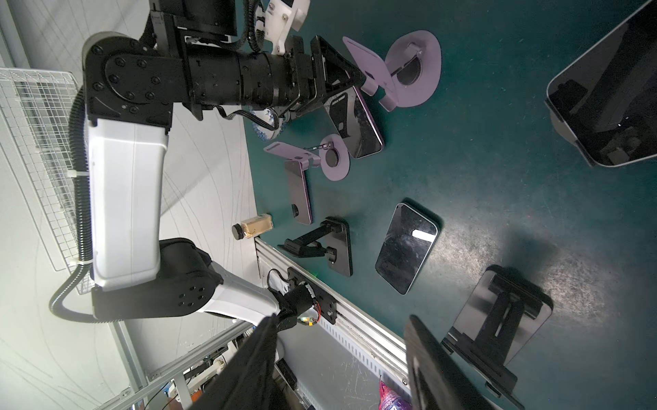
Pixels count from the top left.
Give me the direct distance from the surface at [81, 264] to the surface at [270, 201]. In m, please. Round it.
Approx. 0.44 m.

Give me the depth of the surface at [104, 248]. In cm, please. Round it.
Approx. 23 cm.

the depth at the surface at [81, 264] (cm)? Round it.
Approx. 26 cm.

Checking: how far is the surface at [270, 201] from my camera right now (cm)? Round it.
Approx. 68 cm.

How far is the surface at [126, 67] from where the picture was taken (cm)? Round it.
Approx. 19 cm.

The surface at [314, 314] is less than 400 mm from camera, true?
No.

